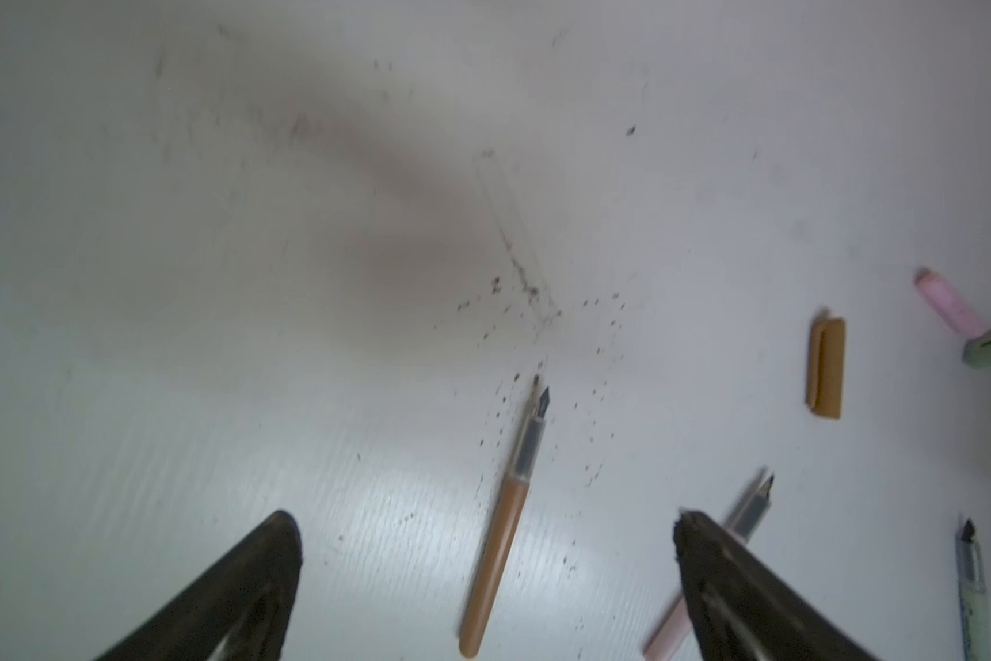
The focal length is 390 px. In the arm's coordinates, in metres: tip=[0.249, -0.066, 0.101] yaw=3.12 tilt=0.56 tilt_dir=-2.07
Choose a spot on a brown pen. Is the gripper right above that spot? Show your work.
Brown pen: at (515, 482)
Going straight down, the gripper lands at: (431, 435)
Error right in the image ~ 0.039 m
Error up in the image ~ -0.022 m
Image right, in the arm's axes = (cos(yaw), sin(yaw)) = (cos(3.12), sin(3.12)) = (-1.000, 0.022)
Image up, in the arm's axes = (-sin(yaw), cos(yaw)) = (-0.022, -1.000)
Move = error right * image right + error up * image up = 0.039 * (-1.000, 0.022) + (-0.022) * (-0.022, -1.000) = (-0.039, 0.023) m
New position = tip + move = (0.249, -0.066) + (-0.039, 0.023) = (0.210, -0.043) m
Distance to move = sqrt((-0.039)**2 + 0.023**2) = 0.045 m
Lined up (within 0.02 m)? 0.045 >= 0.02, so no
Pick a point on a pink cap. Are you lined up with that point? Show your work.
Pink cap: at (934, 288)
Going straight down, the gripper lands at: (431, 435)
Error right in the image ~ 0.335 m
Error up in the image ~ 0.071 m
Image right, in the arm's axes = (cos(yaw), sin(yaw)) = (cos(3.12), sin(3.12)) = (-1.000, 0.022)
Image up, in the arm's axes = (-sin(yaw), cos(yaw)) = (-0.022, -1.000)
Move = error right * image right + error up * image up = 0.335 * (-1.000, 0.022) + 0.071 * (-0.022, -1.000) = (-0.337, -0.064) m
New position = tip + move = (0.249, -0.066) + (-0.337, -0.064) = (-0.088, -0.130) m
Distance to move = sqrt((-0.337)**2 + (-0.064)**2) = 0.343 m
Lined up (within 0.02 m)? 0.343 >= 0.02, so no
